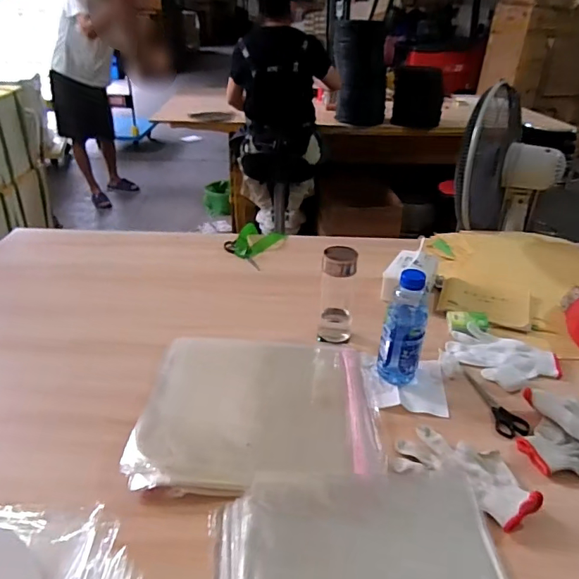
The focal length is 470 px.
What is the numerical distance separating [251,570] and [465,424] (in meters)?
0.396

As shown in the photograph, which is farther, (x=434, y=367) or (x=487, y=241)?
(x=487, y=241)

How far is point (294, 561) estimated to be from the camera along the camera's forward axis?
541 millimetres

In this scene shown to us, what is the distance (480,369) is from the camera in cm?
83.8

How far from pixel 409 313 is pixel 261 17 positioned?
66.75 inches

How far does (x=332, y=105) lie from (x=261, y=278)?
1.907 metres

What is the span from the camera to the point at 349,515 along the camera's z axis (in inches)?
22.88

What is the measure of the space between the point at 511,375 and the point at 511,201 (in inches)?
29.33

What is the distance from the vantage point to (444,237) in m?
1.308

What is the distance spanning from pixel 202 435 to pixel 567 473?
0.517 meters

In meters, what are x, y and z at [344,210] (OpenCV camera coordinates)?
(0.303, -0.440, 2.608)

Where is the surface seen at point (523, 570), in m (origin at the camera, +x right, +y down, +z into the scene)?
(0.268, 0.322, 0.538)

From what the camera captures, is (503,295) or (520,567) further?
(503,295)

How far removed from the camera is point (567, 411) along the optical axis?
71.6cm

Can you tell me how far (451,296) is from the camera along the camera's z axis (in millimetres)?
1061

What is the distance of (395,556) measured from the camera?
55.5 centimetres

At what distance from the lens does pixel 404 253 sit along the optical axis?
3.514 feet

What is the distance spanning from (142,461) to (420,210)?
2333 mm

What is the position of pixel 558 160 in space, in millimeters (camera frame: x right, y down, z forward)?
(730, -350, 1272)

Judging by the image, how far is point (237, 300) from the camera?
1.150 m

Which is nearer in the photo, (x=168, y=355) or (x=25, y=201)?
(x=168, y=355)

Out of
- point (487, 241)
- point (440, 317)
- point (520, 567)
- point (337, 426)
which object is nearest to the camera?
point (520, 567)

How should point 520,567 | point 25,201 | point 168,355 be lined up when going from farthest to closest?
point 25,201 > point 168,355 > point 520,567
